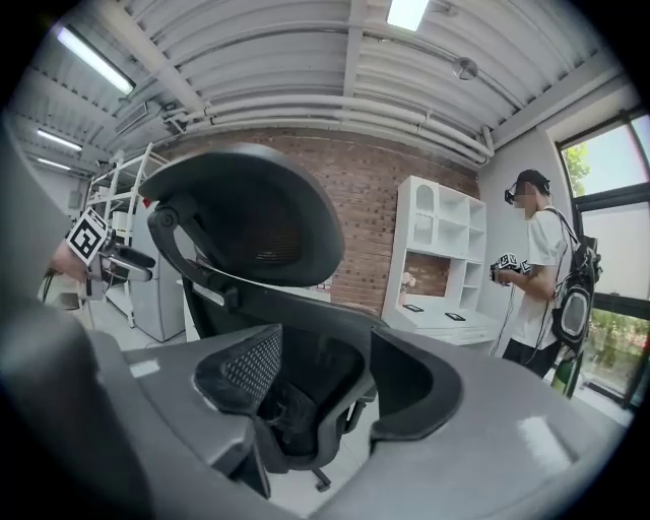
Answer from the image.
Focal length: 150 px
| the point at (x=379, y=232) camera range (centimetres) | 151 |
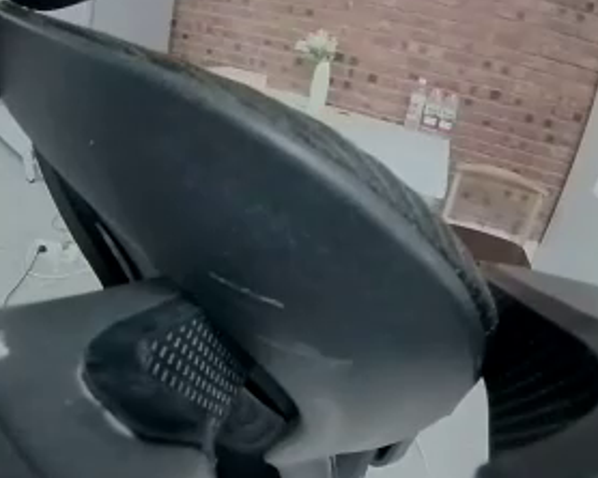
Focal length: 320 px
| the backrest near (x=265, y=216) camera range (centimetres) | 6 |
